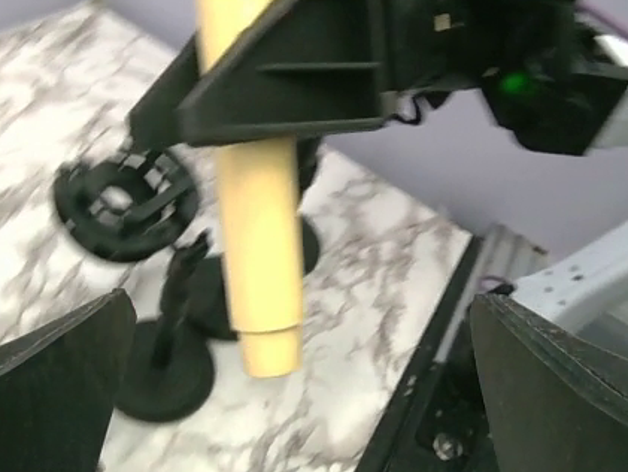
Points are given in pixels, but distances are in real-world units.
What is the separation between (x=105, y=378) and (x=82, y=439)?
15 mm

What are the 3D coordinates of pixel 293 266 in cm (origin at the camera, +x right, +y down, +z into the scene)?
(-0.8, 1.2, 23.4)

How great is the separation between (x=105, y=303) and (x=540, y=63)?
0.869 ft

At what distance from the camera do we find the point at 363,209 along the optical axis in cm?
82.0

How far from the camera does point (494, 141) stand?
810mm

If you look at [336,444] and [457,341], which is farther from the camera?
[457,341]

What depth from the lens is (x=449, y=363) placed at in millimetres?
672

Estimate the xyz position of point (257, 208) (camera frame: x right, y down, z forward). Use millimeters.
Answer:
(-21, -10, 223)

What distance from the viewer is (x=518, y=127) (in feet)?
1.071

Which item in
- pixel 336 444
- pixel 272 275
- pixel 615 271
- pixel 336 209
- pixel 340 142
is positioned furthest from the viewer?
pixel 340 142

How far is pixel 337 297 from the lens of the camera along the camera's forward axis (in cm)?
70.3

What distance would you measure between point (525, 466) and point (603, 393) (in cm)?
3.4

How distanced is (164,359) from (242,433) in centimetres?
10.2

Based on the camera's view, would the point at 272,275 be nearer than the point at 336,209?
Yes

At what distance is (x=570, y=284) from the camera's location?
0.528m

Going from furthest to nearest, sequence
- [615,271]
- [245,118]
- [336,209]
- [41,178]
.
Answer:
[336,209] > [41,178] > [615,271] > [245,118]

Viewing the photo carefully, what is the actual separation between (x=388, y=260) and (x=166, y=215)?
1.303 feet

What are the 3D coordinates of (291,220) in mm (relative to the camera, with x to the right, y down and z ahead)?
(-9, -6, 231)

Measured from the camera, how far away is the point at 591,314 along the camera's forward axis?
0.533 meters

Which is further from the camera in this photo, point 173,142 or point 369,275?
point 369,275

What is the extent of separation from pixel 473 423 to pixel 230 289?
0.486m

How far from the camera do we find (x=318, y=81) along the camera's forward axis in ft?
0.727

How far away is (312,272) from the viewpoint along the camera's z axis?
715mm
